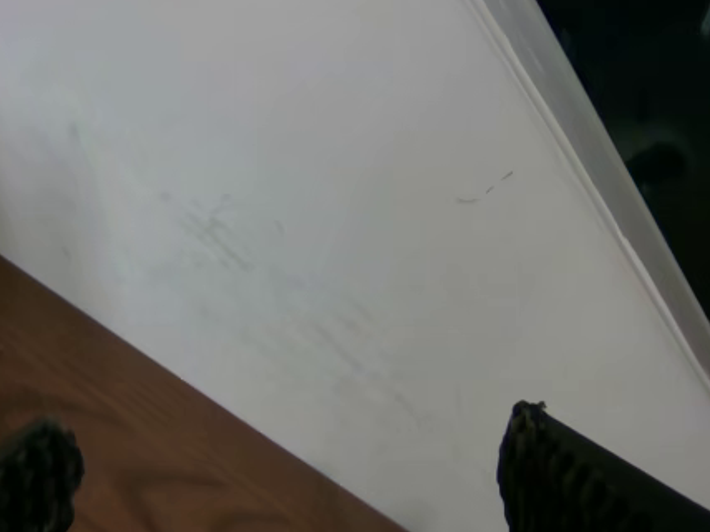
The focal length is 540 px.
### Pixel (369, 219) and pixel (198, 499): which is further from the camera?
Pixel (198, 499)

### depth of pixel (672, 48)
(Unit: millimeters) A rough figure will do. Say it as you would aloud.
Three hundred fifty-three millimetres

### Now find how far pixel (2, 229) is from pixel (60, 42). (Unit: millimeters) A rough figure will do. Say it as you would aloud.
One hundred fifty-three millimetres

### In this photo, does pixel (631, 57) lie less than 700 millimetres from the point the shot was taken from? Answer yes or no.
Yes

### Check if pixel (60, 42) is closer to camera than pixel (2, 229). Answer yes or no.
Yes

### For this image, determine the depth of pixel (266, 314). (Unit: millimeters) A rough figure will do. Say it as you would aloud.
Four hundred eight millimetres

